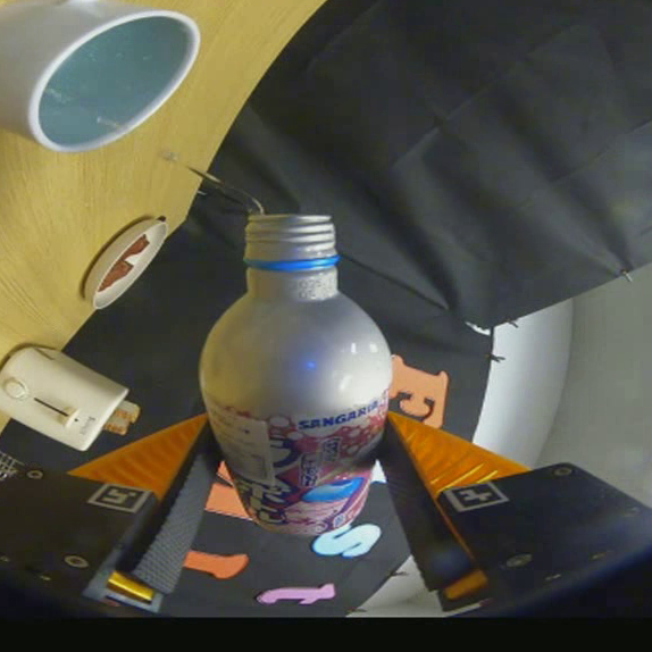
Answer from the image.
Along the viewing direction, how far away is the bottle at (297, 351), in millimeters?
about 100 mm
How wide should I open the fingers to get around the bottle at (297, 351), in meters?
about 0.059 m
